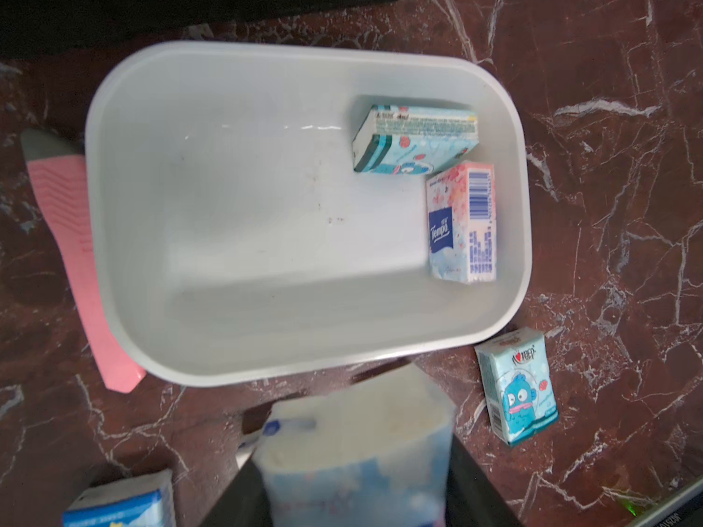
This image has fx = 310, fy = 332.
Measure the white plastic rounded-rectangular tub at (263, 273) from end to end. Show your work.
Actual size ≈ 24.5 cm
Edge pixels: (91, 222), (527, 187)
Size in pixels = √((527 − 91)² + (222 − 187)²) = 437 px
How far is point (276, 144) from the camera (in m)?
0.226
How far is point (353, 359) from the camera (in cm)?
17.8
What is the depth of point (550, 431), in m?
0.290
